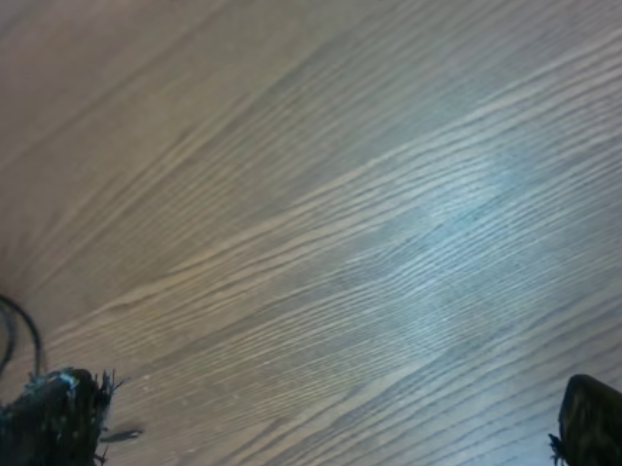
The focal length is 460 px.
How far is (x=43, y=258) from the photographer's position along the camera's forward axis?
0.519 meters

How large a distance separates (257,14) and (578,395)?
0.441 m

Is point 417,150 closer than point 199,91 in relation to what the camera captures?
Yes

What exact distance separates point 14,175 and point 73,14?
196mm

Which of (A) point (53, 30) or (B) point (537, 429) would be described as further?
(A) point (53, 30)

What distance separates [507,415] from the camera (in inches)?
12.92

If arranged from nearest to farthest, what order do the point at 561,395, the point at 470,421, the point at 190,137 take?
1. the point at 561,395
2. the point at 470,421
3. the point at 190,137

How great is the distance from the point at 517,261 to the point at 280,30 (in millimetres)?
293

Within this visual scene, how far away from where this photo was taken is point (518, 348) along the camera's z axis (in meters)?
0.329

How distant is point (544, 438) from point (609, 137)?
220 millimetres

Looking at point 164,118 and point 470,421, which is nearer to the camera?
point 470,421

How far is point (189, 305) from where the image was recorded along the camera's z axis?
44.1 cm

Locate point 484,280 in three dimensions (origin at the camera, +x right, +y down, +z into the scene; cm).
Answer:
(13.1, 3.5, 34.2)

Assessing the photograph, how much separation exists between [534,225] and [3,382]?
562mm

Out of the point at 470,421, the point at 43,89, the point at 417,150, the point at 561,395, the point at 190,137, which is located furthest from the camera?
the point at 43,89

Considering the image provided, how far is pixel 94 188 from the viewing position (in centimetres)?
50.0

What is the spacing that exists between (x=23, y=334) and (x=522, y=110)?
544mm

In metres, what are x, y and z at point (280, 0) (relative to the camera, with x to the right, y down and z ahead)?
(-0.028, -0.219, 0.433)

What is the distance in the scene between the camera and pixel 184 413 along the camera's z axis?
433 millimetres

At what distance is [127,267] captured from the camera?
473 millimetres

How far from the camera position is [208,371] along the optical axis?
427 mm

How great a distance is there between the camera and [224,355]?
1.385 feet

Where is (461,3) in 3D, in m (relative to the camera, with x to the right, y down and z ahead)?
(0.123, -0.188, 0.367)
